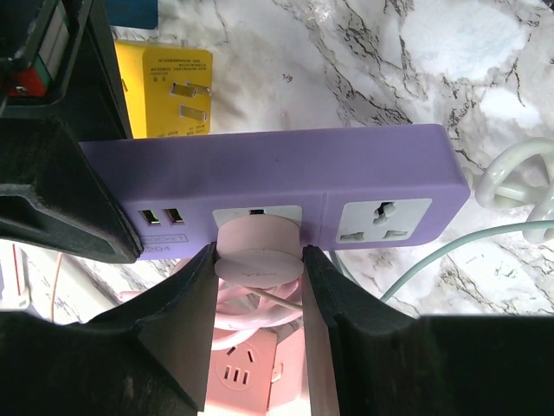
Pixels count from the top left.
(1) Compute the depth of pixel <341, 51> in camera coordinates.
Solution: Roughly 19.0 cm.
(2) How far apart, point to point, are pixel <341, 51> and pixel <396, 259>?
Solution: 13.0 cm or so.
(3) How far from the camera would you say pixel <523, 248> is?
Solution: I'd estimate 18.0 cm.
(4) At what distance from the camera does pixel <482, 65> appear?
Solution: 16.1 cm.
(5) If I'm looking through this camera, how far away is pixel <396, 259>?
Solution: It's about 21.8 cm away.
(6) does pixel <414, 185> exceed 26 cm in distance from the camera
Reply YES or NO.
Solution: NO
